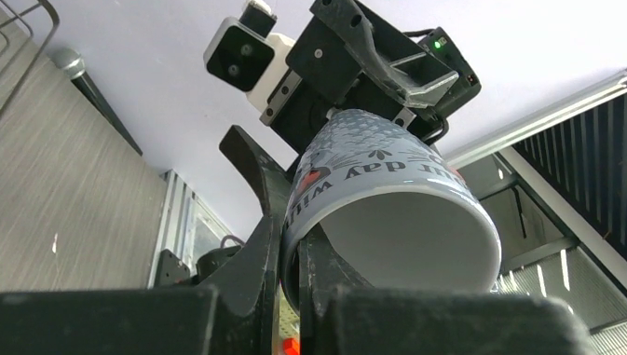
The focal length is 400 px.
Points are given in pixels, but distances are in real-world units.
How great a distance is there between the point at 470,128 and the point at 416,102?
73.7 cm

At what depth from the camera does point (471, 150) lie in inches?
35.42

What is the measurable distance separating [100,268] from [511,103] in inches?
32.45

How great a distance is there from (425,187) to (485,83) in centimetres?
79.9

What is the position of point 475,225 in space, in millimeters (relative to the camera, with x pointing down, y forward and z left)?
(15, 131, -52)

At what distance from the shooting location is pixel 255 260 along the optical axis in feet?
0.316

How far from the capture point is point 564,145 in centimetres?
392.7

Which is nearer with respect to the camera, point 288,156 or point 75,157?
point 75,157

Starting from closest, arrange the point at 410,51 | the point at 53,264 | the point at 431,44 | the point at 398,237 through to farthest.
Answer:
the point at 398,237, the point at 410,51, the point at 431,44, the point at 53,264

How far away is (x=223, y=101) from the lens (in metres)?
0.748

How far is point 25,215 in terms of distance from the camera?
440mm

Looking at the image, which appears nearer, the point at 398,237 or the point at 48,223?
the point at 398,237

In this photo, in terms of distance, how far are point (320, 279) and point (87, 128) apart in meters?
0.649

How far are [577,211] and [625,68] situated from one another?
3938mm

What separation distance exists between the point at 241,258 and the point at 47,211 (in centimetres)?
48.2

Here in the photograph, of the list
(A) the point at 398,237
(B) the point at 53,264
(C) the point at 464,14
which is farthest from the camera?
(C) the point at 464,14

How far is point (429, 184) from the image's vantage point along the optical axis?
114 millimetres

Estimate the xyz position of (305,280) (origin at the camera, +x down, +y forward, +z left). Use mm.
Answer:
(22, 86, 2)

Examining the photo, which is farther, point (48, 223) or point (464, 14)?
point (464, 14)

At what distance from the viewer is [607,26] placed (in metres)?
0.787

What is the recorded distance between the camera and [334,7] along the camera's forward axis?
0.802 ft

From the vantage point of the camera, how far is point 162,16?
0.637 meters

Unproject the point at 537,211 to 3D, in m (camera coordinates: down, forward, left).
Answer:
(0.398, 4.749, -2.577)
